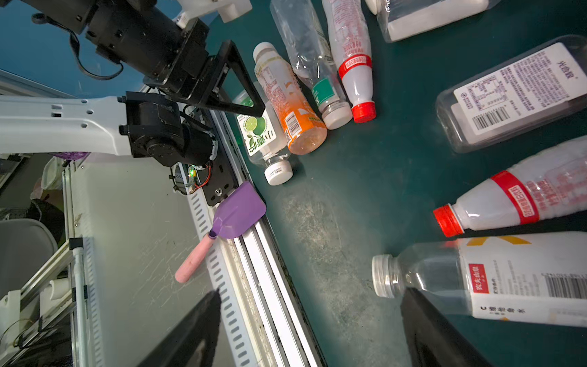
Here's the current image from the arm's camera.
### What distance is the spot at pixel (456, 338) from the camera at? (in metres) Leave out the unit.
0.063

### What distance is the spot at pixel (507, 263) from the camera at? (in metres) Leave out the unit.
0.181

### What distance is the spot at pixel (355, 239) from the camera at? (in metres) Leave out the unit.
0.304

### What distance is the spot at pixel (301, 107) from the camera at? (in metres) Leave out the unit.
0.311

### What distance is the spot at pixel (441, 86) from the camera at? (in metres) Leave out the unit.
0.276

